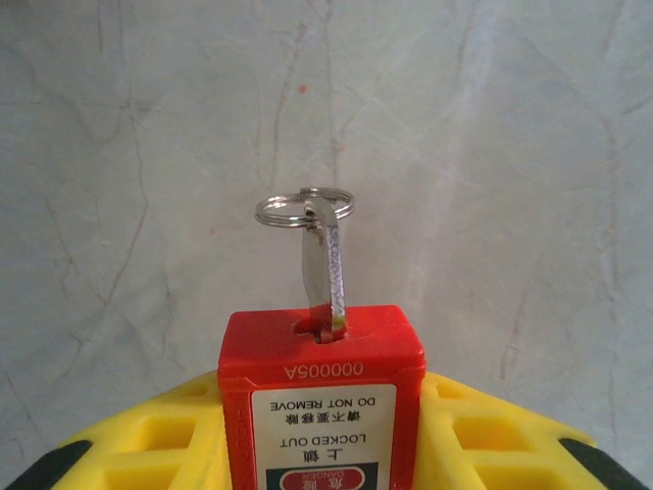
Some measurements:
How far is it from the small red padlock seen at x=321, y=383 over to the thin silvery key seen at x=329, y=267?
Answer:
21 millimetres
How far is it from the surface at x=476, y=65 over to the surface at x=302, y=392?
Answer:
88 millimetres
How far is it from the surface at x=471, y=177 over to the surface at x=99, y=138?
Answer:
95 millimetres
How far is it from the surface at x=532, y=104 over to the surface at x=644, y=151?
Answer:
39 millimetres
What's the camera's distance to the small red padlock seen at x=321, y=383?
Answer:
71 millimetres
